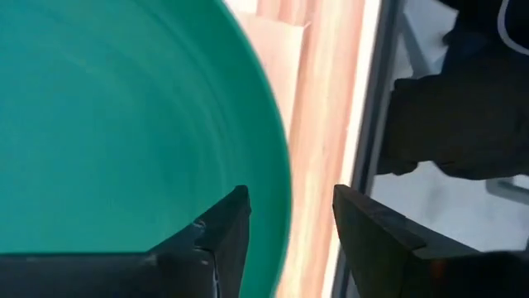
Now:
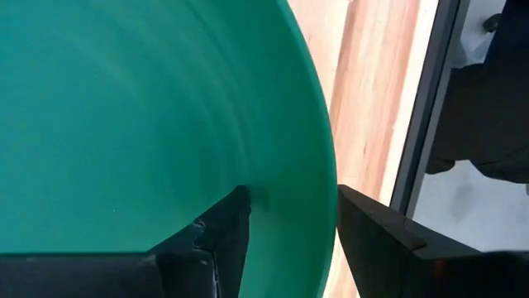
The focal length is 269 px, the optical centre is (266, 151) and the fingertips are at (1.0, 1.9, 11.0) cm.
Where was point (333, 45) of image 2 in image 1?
[292, 61]
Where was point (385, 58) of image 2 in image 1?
[336, 71]
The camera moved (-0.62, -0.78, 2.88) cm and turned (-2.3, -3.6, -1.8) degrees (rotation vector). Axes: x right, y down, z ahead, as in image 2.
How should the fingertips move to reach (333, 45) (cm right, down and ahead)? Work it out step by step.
Same point in image 1: (292, 61)
Lens distortion: small
Corrected for the turn = (292, 61) rotated by (2.3, 3.6, 1.8) degrees = (313, 49)
Shift in x = 313 - 333 = -20 px
Pixels from centre = 313 - 266 = 47 px
Depth = (focal length * move right - pixels from centre * move ahead) / shift = (269 * (-0.62) - 47 * 2.88) / (-20) = (-166.78 - 135.36) / (-20) = -302.14 / (-20) = 15.1 cm
Right of the camera = (x - centre x) * depth / focal length = (333 - 266) * 15.1 / 269 = 3.8 cm
Down from the camera = (y - centre y) * depth / focal length = (45 - 151) * 15.1 / 269 = -6.0 cm
From the fingertips = (right, down, depth) - fingertips = (3.8, -6.0, 15.1) - (1.0, 1.9, 11.0) = (2.8, -7.9, 4.1) cm
Between the fingers? no
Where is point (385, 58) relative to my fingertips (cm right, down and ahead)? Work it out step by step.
Same point in image 1: (336, 71)
Lens distortion: small
Corrected for the turn = (336, 71) rotated by (2.3, 3.6, 1.8) degrees = (358, 60)
Shift in x = 358 - 385 = -27 px
Pixels from centre = 358 - 266 = 92 px
Depth = (focal length * move right - pixels from centre * move ahead) / shift = (269 * (-0.62) - 92 * 2.88) / (-27) = (-166.78 - 264.96) / (-27) = -431.74 / (-27) = 16.0 cm
Right of the camera = (x - centre x) * depth / focal length = (385 - 266) * 16.0 / 269 = 7.1 cm
Down from the camera = (y - centre y) * depth / focal length = (58 - 151) * 16.0 / 269 = -5.5 cm
From the fingertips = (right, down, depth) - fingertips = (7.1, -5.5, 16.0) - (1.0, 1.9, 11.0) = (6.1, -7.4, 5.0) cm
Between the fingers? no
